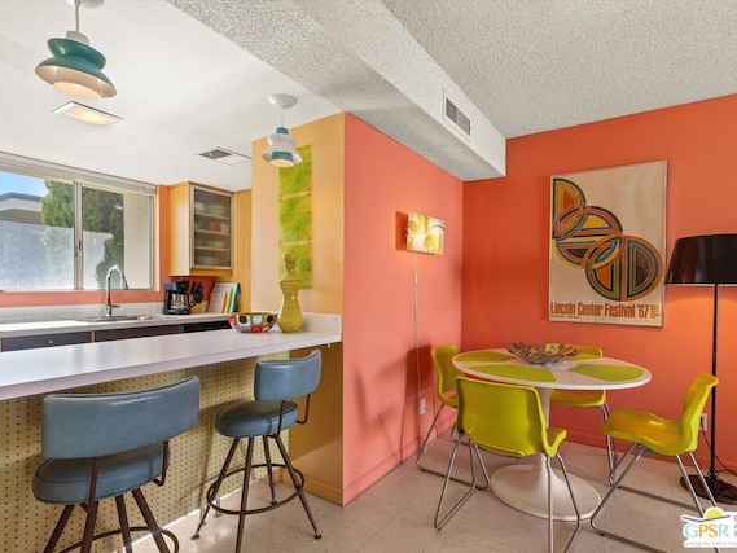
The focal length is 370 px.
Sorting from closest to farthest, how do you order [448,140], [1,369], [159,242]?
[1,369] → [448,140] → [159,242]

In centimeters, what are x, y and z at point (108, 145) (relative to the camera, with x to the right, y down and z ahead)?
(-218, -110, 325)

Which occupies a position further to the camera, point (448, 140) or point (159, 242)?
point (159, 242)

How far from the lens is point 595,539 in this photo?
1887 millimetres

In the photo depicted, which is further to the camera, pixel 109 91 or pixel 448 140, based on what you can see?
pixel 448 140

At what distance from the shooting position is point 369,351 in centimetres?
251

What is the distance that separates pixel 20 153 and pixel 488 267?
4344 mm

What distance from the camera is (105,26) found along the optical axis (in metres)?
1.82

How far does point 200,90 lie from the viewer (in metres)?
2.34

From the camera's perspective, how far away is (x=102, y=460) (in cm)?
140

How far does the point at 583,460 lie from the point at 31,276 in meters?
5.02

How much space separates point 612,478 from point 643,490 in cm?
20

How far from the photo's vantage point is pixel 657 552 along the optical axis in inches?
69.4

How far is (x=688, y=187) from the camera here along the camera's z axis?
8.69ft

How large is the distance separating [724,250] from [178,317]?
178 inches

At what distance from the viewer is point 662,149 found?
2.74m

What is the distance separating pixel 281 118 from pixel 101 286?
2.93m

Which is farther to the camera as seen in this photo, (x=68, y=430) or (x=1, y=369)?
(x=1, y=369)

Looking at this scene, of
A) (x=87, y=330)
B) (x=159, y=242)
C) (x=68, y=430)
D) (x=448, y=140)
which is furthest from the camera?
(x=159, y=242)

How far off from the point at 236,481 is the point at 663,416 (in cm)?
308

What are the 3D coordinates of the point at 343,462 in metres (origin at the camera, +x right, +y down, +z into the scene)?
(-0.14, 1.13, 2.28)

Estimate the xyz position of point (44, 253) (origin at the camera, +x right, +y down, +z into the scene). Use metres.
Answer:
(-3.07, -0.22, 3.72)

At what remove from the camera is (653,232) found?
9.02ft
